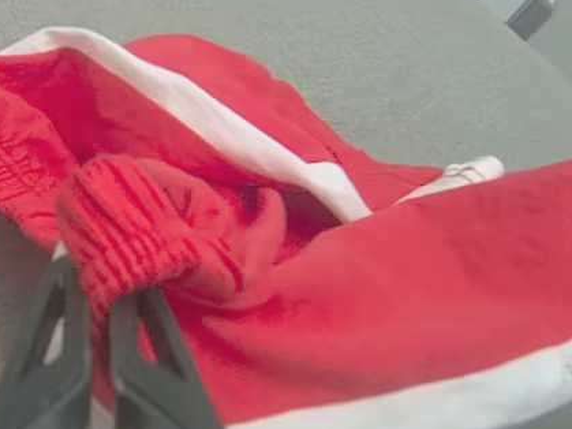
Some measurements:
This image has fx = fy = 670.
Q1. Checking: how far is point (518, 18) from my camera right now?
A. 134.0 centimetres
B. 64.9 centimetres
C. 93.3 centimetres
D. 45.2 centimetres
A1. A

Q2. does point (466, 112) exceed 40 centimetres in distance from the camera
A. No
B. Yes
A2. B

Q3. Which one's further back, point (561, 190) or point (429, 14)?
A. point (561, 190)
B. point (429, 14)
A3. B

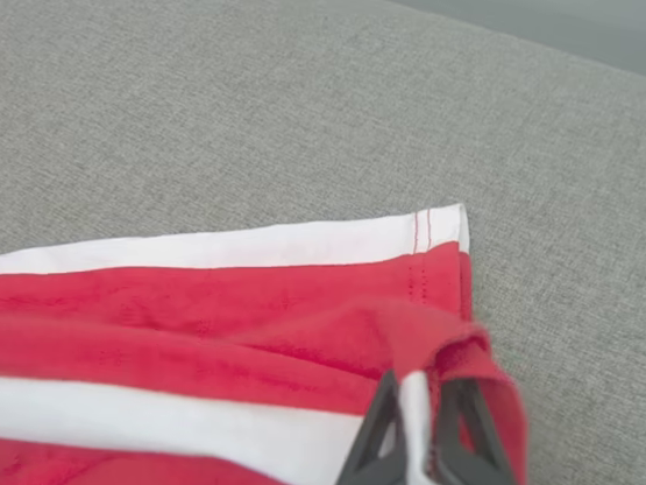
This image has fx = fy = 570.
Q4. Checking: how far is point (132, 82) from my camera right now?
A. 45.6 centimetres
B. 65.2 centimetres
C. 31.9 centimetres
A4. C

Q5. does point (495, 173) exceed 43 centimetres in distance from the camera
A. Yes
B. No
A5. B

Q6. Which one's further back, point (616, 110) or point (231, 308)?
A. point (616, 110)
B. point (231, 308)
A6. A

